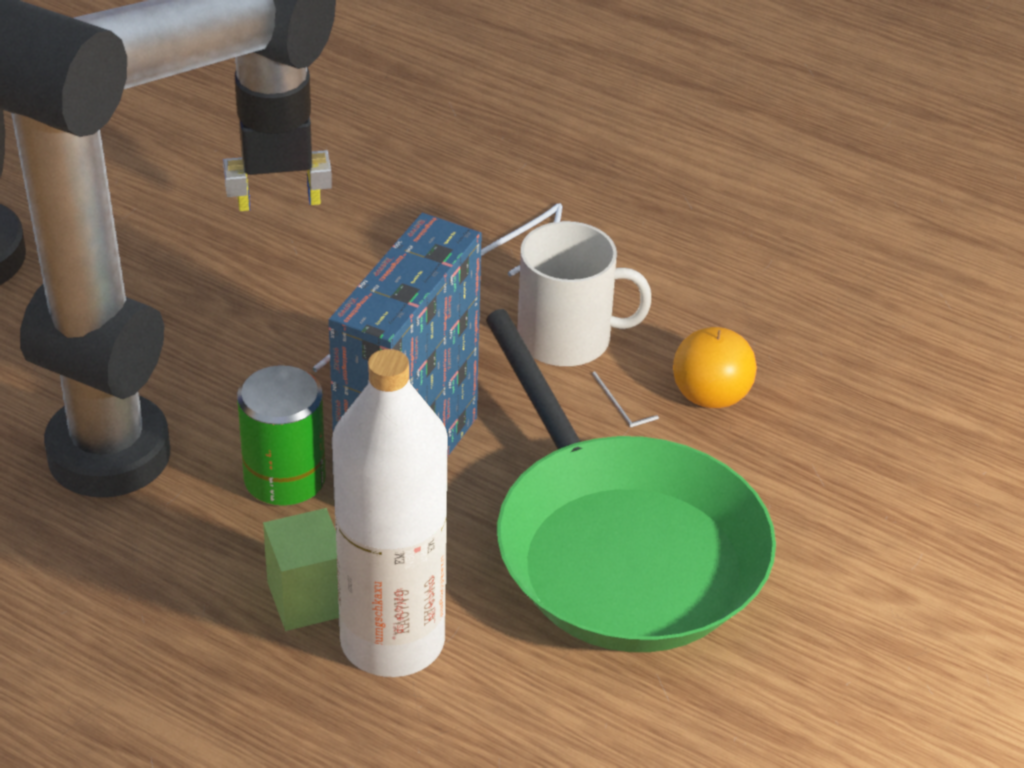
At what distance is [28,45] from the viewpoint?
157.9cm

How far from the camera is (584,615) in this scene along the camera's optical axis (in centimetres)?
178.8

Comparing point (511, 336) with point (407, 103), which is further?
point (407, 103)

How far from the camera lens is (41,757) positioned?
1667mm

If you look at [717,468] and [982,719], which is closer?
[982,719]

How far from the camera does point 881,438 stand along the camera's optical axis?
6.450ft

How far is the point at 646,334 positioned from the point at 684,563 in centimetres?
30.9

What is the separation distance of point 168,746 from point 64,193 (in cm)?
44.9

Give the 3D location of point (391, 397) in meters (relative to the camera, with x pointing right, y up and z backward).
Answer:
(-0.090, -0.010, -1.563)

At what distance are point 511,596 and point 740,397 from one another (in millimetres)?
316

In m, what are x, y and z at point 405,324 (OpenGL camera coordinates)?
(-0.088, 0.049, -1.727)

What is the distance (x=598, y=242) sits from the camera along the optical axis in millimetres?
2020

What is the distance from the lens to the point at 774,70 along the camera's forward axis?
2.411m

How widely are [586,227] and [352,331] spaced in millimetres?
373

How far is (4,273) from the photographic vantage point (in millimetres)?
2081

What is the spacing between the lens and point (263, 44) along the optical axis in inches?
73.01

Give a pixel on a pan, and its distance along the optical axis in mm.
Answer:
(628, 530), 1863 mm

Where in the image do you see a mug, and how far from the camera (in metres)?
[571, 306], 1.976 metres
